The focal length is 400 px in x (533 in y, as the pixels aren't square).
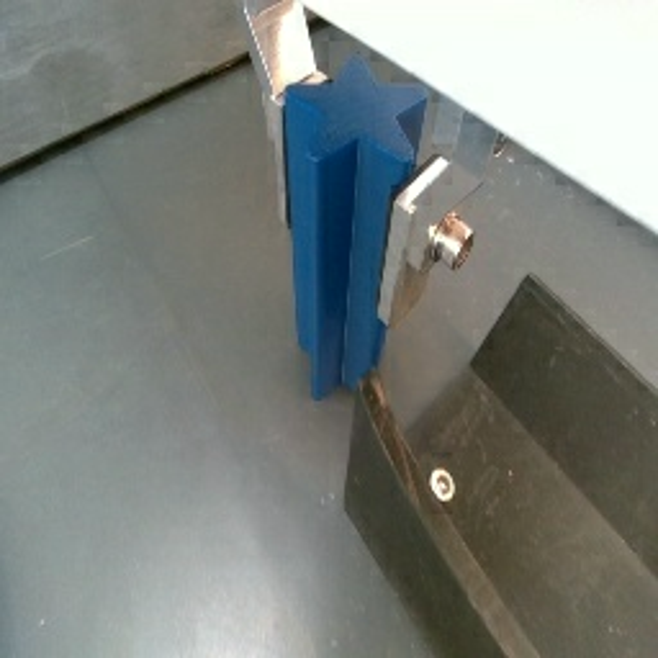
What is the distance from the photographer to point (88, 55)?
265mm

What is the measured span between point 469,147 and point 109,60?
26.9 cm

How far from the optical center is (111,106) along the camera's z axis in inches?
10.80

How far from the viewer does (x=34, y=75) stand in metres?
0.252

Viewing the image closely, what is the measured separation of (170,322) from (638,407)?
206 millimetres

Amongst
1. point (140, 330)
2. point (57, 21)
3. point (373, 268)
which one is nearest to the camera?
point (373, 268)

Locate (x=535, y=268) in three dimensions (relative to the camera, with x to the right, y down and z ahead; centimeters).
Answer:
(12.1, -2.7, 22.5)

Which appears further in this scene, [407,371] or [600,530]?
[407,371]

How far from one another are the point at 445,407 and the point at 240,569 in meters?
0.100

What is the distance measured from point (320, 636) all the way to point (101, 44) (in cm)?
29.7

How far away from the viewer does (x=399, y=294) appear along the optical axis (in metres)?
0.129

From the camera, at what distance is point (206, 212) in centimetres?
24.3

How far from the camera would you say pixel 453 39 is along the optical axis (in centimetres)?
7.5

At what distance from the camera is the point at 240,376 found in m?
0.193

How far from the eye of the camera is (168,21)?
0.934 ft

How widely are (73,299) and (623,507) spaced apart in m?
0.263

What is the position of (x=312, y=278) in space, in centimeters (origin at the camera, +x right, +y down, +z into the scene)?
(-0.3, -1.4, 13.9)

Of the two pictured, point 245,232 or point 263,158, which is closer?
point 245,232

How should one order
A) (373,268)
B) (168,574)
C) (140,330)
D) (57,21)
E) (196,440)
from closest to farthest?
1. (373,268)
2. (168,574)
3. (196,440)
4. (140,330)
5. (57,21)

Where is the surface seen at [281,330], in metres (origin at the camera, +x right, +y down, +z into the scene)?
(-0.020, -0.001, 0.205)

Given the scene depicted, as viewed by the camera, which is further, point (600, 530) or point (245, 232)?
point (245, 232)

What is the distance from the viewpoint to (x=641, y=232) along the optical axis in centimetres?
23.8

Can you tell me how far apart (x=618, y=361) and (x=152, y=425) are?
194 millimetres
